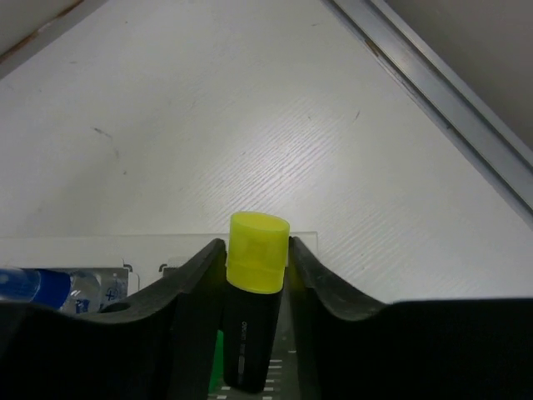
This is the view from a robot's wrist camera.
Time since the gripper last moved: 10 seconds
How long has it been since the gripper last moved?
It has been 10 seconds since the gripper last moved.

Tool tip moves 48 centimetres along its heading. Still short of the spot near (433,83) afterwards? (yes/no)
no

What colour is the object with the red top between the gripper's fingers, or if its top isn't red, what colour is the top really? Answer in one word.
Yellow

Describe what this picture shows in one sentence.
A black gripper holds a dark object with a yellow top over a pale surface, with a clear and blue bottle-like item lying at the lower left.

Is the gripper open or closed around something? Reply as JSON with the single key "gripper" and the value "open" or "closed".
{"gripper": "closed"}

